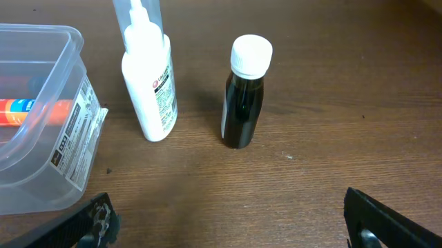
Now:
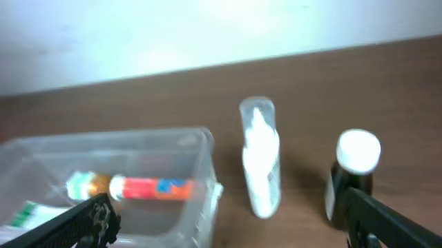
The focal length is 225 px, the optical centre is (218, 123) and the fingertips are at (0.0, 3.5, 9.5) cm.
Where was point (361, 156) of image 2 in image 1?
[254, 59]
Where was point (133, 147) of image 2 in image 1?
out of view
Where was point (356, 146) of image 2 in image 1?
[249, 49]
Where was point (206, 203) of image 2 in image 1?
[76, 124]
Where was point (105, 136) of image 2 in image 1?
out of view
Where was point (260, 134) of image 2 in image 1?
[142, 32]
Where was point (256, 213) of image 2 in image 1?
[146, 136]
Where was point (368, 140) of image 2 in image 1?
[261, 44]
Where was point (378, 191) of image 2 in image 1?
[268, 111]
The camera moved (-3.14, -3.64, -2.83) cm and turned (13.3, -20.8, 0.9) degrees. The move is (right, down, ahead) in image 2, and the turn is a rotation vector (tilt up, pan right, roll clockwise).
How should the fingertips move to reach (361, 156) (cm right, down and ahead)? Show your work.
Same point in image 1: (254, 59)
Lens distortion: small
Corrected for the turn = (254, 59) rotated by (-13.3, 20.8, -0.9) degrees = (343, 107)
Disparity in y = 107 - 156 = -49 px
Pixels from centre = 107 - 123 = -16 px
Depth = (focal length * move down - pixels from centre * move ahead) / disparity = (225 * (-3.64) - (-16) * (-2.83)) / (-49) = (-819 - 45.28) / (-49) = -864.28 / (-49) = 17.6 cm
Right of the camera = (x - centre x) * depth / focal length = (361 - 218) * 17.6 / 225 = 11.2 cm
Down from the camera = (y - centre y) * depth / focal length = (156 - 123) * 17.6 / 225 = 2.6 cm
From the fingertips = (right, down, depth) - fingertips = (11.2, 2.6, 17.6) - (0.0, 3.5, 9.5) = (11.2, -0.9, 8.1) cm
Would the fingertips close on that exact spot? no
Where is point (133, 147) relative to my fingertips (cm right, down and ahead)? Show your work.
Same point in image 1: out of view, so can't triangulate
Depth ≈ 29.6 cm
Right of the camera = (x - centre x) * depth / focal length = (133 - 218) * 29.6 / 225 = -11.2 cm
Down from the camera = (y - centre y) * depth / focal length = (147 - 123) * 29.6 / 225 = 3.2 cm
From the fingertips = (right, down, depth) - fingertips = (-11.2, 3.2, 29.6) - (0.0, 3.5, 9.5) = (-11.2, -0.3, 20.1) cm
Would the fingertips close on that exact spot? no
